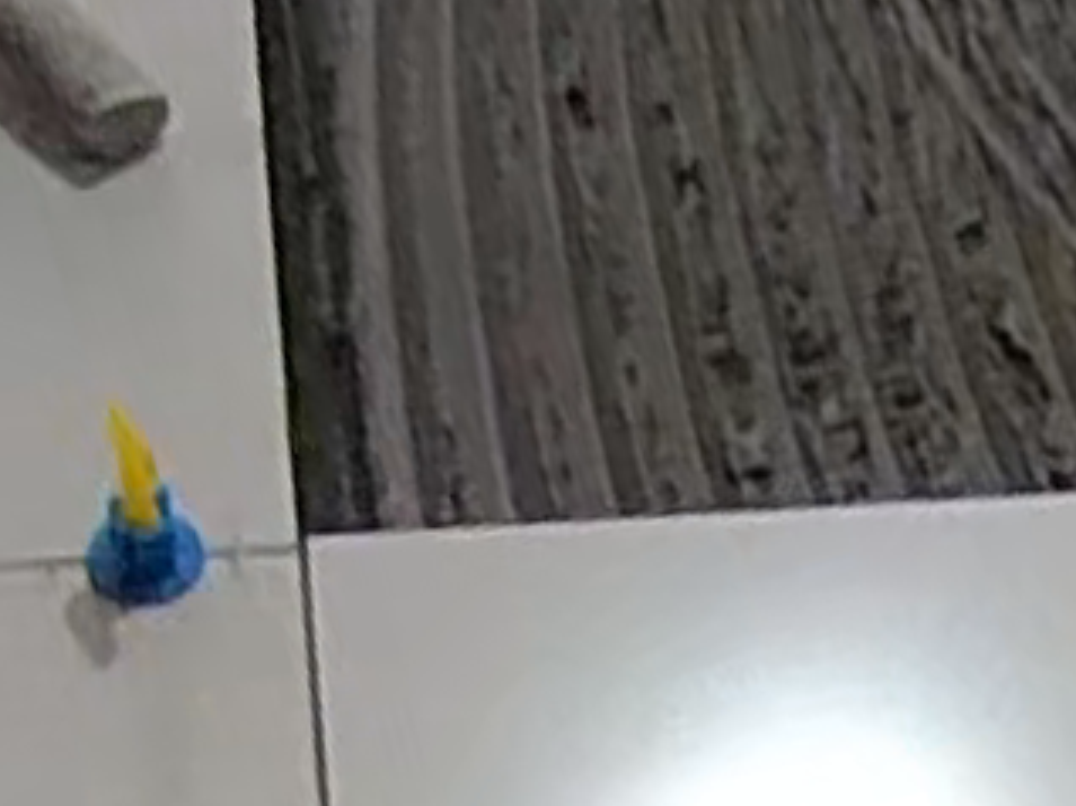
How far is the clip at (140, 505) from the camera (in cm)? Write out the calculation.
Opposite edges: (107, 412), (203, 578)
Actual size ≈ 5.4 cm
Size in the image = sqrt((203 - 107)^2 + (578 - 412)^2) = 192 px
Focal length ≈ 2370 px
Distance from the camera = focal length * actual size / size in the image = 2370 * 5.4 / 192 = 66.7 cm
